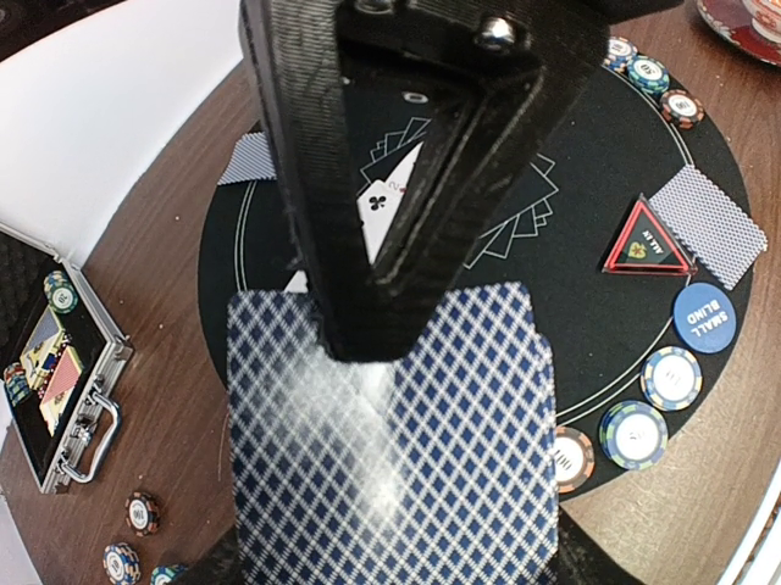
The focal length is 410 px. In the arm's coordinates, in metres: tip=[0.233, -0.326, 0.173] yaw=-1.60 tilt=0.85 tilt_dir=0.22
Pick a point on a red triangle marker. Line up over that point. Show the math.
Red triangle marker: at (641, 238)
Spot straight below the gripper: (405, 517)
Offset right in the image ≈ 0.129 m
Offset up in the image ≈ 0.153 m
Image right, in the arm's axes = (cos(yaw), sin(yaw)) = (cos(-1.60), sin(-1.60)) = (-0.029, -1.000)
Image up, in the arm's axes = (-sin(yaw), cos(yaw)) = (1.000, -0.029)
Move = offset right · image right + offset up · image up = 0.129 · (-0.029, -1.000) + 0.153 · (1.000, -0.029) = (0.149, -0.133) m
Goal = tip + move = (0.233, -0.326) + (0.149, -0.133) = (0.382, -0.459) m
Distance to move = √(0.149² + (-0.133)²) = 0.200 m
Already lined up (within 0.02 m)? 0.200 ≥ 0.02, so no
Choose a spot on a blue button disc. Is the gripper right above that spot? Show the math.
Blue button disc: at (704, 315)
Spot straight below the gripper: (405, 517)
Offset right in the image ≈ 0.162 m
Offset up in the image ≈ 0.094 m
Image right, in the arm's axes = (cos(yaw), sin(yaw)) = (cos(-1.60), sin(-1.60)) = (-0.029, -1.000)
Image up, in the arm's axes = (-sin(yaw), cos(yaw)) = (1.000, -0.029)
Move = offset right · image right + offset up · image up = 0.162 · (-0.029, -1.000) + 0.094 · (1.000, -0.029) = (0.089, -0.165) m
Goal = tip + move = (0.233, -0.326) + (0.089, -0.165) = (0.322, -0.491) m
Distance to move = √(0.089² + (-0.165)²) = 0.187 m
Lined up (within 0.02 m)? 0.187 ≥ 0.02, so no
